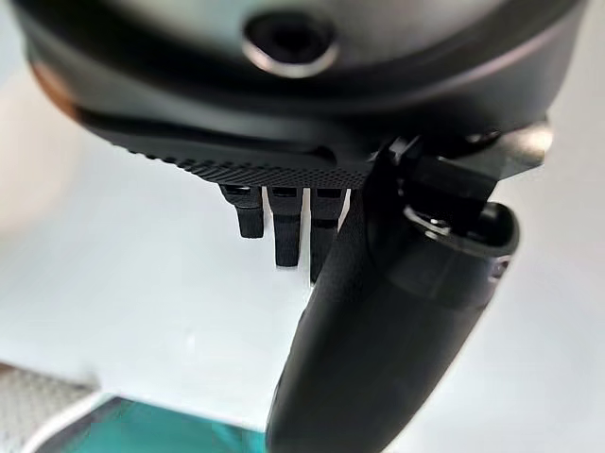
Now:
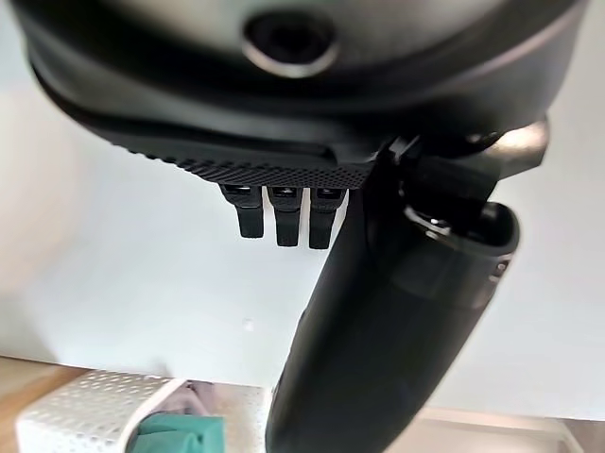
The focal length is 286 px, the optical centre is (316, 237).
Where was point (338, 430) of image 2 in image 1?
on the gripper
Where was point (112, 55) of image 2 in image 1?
on the gripper
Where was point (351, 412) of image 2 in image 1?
on the gripper
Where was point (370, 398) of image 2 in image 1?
on the gripper
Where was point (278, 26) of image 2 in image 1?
on the gripper
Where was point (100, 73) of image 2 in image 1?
on the gripper
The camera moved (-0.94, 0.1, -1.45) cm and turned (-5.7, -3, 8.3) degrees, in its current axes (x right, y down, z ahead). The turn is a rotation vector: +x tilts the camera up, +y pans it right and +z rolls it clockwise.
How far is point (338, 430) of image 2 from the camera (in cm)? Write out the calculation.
In image 1: it moves with the camera, so can't triangulate
Estimated depth ≈ 8.3 cm
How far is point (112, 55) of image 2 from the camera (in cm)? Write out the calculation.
In image 1: it moves with the camera, so can't triangulate
Estimated depth ≈ 4.4 cm
